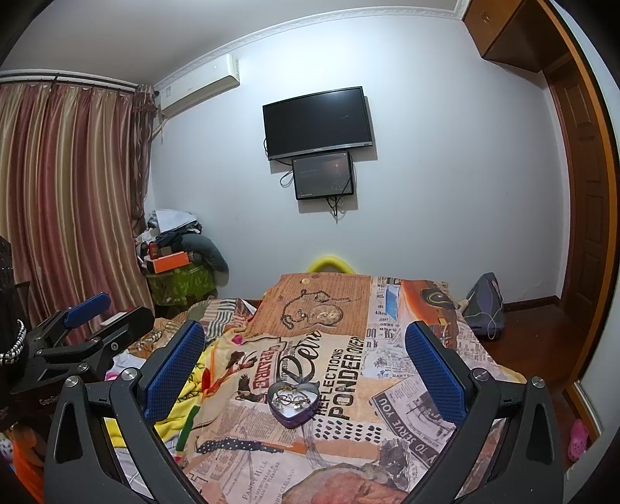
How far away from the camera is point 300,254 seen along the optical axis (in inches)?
70.25

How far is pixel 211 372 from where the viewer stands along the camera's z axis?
619 millimetres

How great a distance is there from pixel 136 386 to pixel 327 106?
5.624 feet

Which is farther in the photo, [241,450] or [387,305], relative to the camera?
[387,305]

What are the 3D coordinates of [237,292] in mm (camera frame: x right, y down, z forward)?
(-567, 312, 2036)

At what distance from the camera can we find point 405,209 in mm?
1481

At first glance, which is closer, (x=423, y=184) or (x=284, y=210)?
(x=423, y=184)

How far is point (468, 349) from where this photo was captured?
1.688ft

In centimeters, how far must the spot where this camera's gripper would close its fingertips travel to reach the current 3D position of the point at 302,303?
79.3

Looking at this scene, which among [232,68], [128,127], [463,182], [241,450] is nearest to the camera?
[241,450]

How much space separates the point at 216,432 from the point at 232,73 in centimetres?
215.2

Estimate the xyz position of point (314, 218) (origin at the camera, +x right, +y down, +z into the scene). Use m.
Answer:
(0.088, -0.272, 1.684)

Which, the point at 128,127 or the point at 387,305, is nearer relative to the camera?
the point at 387,305

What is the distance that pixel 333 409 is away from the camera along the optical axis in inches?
15.38

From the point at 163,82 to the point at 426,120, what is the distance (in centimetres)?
246.2

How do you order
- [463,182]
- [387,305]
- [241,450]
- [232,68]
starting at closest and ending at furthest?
[241,450]
[387,305]
[463,182]
[232,68]

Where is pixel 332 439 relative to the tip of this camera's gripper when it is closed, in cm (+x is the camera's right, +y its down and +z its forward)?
(5.1, 28.2, 19.6)

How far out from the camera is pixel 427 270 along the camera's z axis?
1.53 m

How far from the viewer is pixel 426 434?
0.28 m

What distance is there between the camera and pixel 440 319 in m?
0.70

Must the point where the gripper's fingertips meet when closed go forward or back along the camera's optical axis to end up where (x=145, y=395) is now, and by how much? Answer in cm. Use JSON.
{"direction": "back", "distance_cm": 6.5}

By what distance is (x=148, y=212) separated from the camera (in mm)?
2032

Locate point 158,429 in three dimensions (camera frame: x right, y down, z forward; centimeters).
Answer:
(-37.2, 44.8, 41.3)

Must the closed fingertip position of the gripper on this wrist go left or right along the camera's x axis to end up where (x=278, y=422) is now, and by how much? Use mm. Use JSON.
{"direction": "left", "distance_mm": 45}

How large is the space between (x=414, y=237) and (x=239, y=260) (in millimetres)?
1373

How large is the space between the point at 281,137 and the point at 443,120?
115.1 centimetres

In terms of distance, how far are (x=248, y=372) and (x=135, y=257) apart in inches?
69.33
